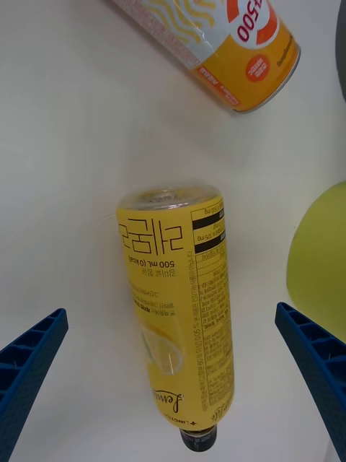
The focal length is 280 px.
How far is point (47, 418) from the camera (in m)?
0.206
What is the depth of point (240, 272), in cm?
25.3
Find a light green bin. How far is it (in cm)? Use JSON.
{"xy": [321, 253], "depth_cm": 24.3}
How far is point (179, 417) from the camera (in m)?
0.187
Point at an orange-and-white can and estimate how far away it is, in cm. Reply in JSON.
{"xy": [223, 43], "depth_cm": 14.6}
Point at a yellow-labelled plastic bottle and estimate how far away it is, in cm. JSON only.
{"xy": [177, 303], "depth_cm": 15.6}
